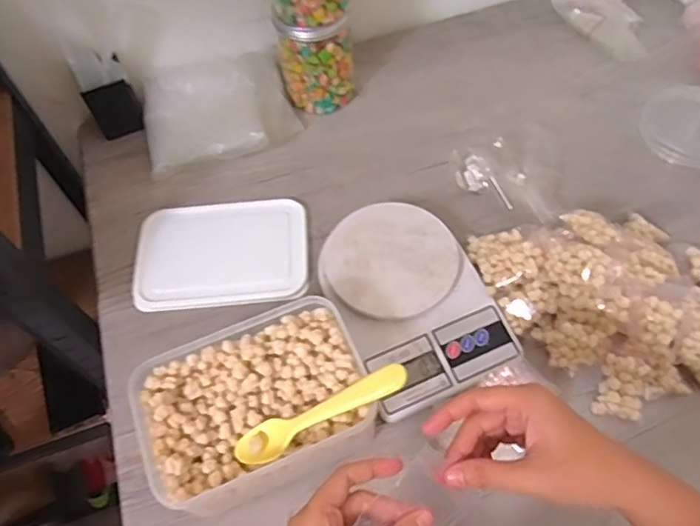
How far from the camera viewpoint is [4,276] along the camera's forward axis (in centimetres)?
51.6

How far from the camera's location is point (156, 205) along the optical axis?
69.4cm

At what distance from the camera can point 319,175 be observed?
0.711 m

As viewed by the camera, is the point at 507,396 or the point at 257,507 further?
the point at 257,507

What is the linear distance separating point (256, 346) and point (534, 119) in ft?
1.479

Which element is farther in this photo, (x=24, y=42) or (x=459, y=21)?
(x=459, y=21)

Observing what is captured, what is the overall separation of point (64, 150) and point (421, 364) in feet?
1.877

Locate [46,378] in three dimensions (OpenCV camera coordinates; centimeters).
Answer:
(-46.1, 17.4, 88.1)

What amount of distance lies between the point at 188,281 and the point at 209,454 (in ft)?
0.693

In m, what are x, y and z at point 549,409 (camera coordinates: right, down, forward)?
(0.118, 0.086, 0.343)

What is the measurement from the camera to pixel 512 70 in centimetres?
77.6

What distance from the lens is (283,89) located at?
0.745m

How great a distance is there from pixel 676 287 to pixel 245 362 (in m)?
0.397

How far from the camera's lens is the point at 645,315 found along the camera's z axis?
524 millimetres

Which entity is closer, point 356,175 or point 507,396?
point 507,396

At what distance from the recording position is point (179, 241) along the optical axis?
0.643 metres

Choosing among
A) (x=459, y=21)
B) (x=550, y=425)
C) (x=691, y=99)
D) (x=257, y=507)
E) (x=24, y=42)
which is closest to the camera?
(x=550, y=425)

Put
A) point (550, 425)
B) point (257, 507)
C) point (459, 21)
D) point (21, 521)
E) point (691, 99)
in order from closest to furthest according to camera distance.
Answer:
point (550, 425) → point (257, 507) → point (691, 99) → point (459, 21) → point (21, 521)

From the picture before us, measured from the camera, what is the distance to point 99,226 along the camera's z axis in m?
0.679

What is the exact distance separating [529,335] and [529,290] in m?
0.044

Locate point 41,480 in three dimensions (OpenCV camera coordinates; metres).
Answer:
(-0.601, 0.424, 1.134)

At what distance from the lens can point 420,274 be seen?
579 mm

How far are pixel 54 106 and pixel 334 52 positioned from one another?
0.375m
